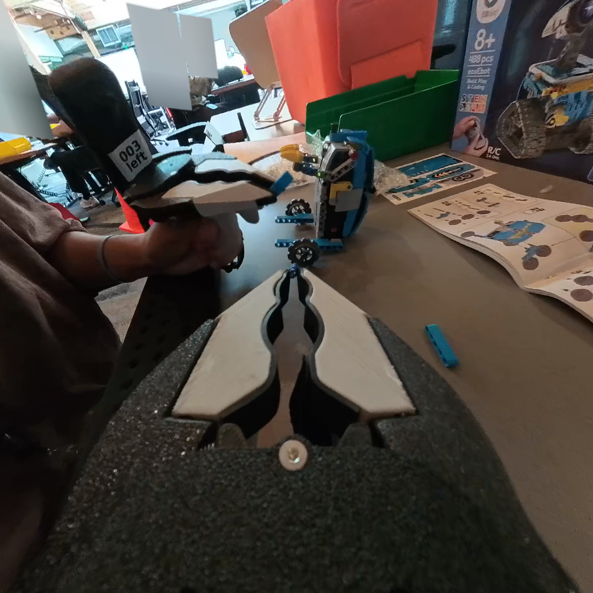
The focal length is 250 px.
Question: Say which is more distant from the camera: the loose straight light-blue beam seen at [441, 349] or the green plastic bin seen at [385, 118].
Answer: green plastic bin

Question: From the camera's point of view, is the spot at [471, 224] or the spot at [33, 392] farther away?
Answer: spot at [471, 224]

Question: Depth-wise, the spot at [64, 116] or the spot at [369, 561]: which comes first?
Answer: spot at [369, 561]

